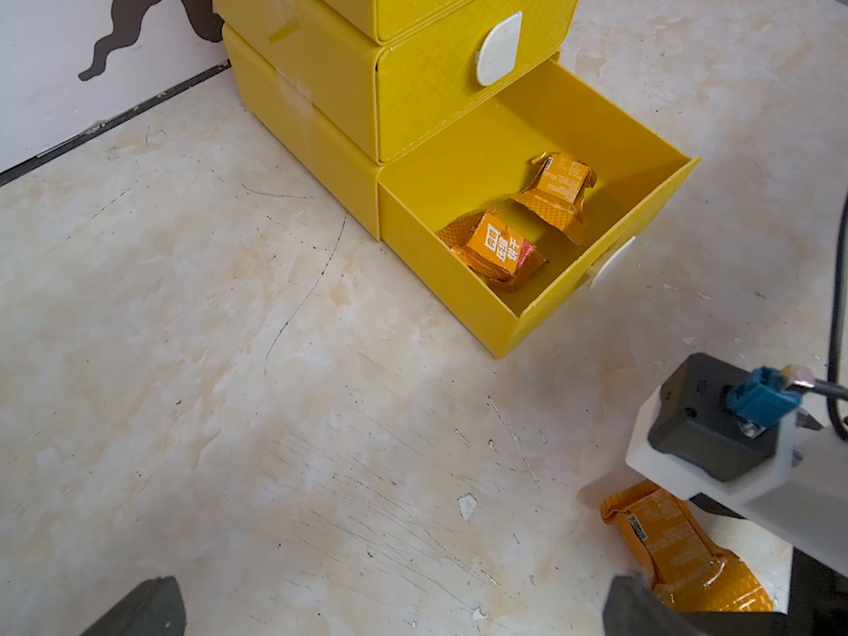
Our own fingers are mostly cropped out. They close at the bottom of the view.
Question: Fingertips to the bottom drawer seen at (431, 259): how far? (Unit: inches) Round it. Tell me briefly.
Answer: Around 10 inches to the bottom drawer seen at (431, 259).

